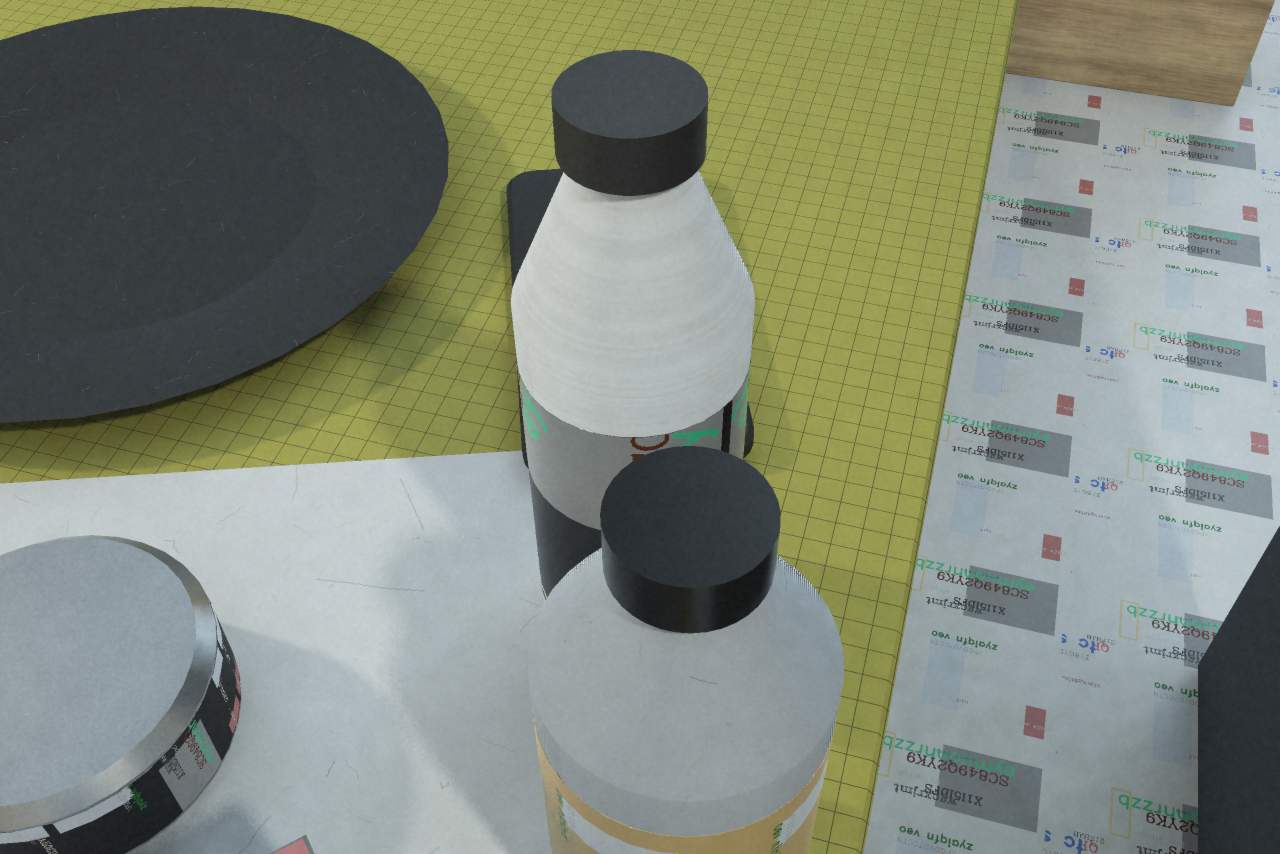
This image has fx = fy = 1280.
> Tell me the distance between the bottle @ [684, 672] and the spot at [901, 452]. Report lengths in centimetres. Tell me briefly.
Estimated: 20.9 cm.
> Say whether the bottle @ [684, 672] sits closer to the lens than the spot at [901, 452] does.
yes
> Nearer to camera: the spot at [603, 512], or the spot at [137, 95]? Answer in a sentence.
It's the spot at [603, 512].
